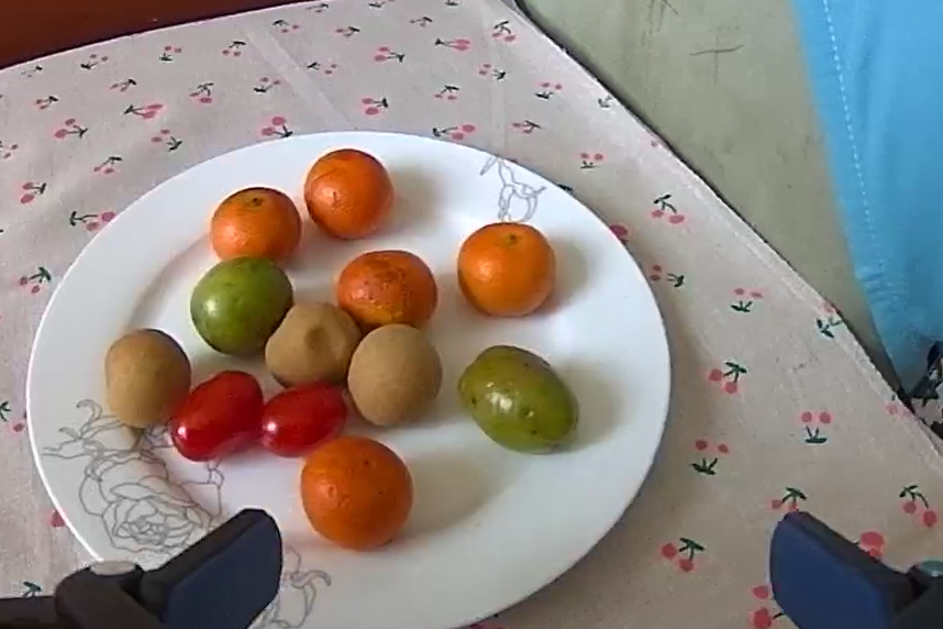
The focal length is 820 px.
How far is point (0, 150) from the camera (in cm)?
30.7
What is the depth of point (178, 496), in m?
0.209
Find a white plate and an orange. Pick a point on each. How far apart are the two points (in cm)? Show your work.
White plate: pixel (495, 523), depth ≈ 21.5 cm
Orange: pixel (355, 484), depth ≈ 19.9 cm
Difference in the image plane ≈ 3.7 cm
Depth difference = 21.5 − 19.9 = 1.6 cm
Straight-line distance = √(difference in the image plane² + depth difference²) = √(3.7² + 1.6²) = 4.0 cm
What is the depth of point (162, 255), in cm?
26.8
